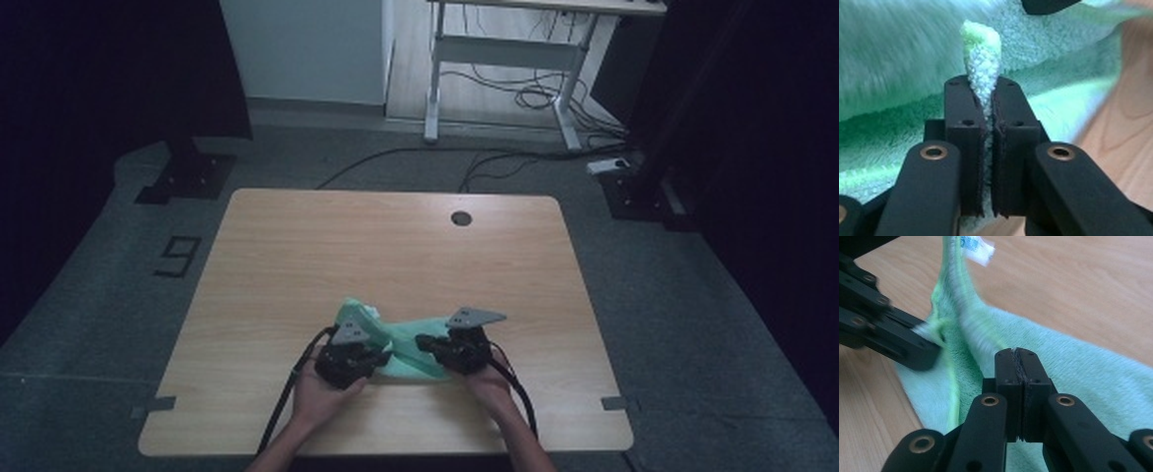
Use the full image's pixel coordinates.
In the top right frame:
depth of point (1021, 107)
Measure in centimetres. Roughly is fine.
approx. 9 cm
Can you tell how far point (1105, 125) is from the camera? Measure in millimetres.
approx. 167 mm
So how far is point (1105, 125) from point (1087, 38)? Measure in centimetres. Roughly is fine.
approx. 5 cm
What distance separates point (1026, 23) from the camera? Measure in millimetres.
approx. 150 mm
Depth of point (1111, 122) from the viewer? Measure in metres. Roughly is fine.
approx. 0.17 m
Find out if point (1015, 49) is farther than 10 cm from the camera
yep
